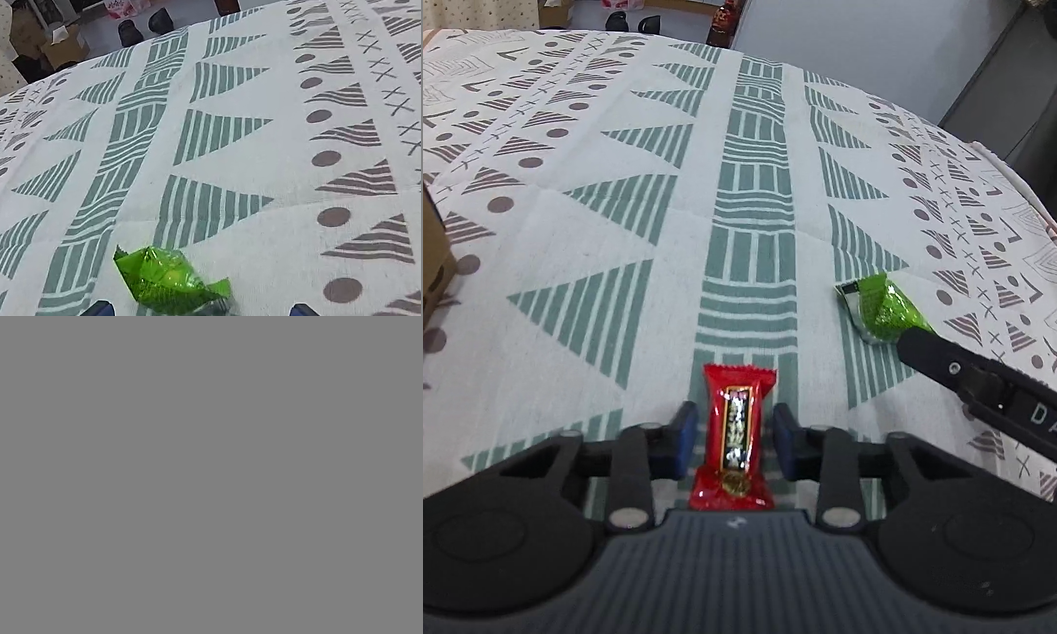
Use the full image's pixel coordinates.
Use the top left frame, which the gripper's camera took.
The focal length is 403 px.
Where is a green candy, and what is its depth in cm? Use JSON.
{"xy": [172, 282], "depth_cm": 17.9}
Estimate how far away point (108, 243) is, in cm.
25.6
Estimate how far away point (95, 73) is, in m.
0.51
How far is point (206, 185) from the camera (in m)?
0.27
